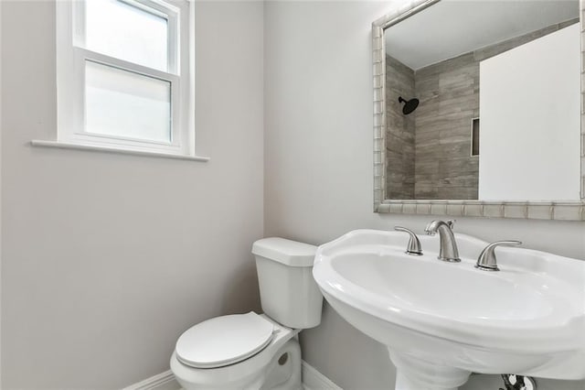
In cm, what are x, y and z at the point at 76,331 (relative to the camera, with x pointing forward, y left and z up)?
(108, 89, -56)

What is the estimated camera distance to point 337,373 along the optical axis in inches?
47.8

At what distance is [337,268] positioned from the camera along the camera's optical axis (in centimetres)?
80

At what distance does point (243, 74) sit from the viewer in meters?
1.57

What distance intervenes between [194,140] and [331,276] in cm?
109

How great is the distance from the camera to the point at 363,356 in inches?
43.3

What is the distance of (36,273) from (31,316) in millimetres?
162

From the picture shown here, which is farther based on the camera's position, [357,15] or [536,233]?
[357,15]

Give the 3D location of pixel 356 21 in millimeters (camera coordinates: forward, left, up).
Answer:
(1121, -273, 745)

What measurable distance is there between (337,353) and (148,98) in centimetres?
157

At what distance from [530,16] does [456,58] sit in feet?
0.62

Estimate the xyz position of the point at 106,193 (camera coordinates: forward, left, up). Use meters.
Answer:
(1.13, 0.81, 0.01)

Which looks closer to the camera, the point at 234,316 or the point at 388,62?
the point at 388,62

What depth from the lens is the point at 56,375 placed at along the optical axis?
1.04 metres

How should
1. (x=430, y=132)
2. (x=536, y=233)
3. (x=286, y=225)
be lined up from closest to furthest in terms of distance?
(x=536, y=233) → (x=430, y=132) → (x=286, y=225)

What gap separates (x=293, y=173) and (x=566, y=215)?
41.4 inches

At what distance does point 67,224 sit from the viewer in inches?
41.6

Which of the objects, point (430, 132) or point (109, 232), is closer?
point (430, 132)

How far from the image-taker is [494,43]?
2.59 feet

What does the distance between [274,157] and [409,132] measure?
0.81 m

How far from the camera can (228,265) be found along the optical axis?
59.1 inches

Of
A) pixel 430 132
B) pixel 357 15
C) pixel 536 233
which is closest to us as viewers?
pixel 536 233

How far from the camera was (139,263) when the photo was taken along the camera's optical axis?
1.21 meters
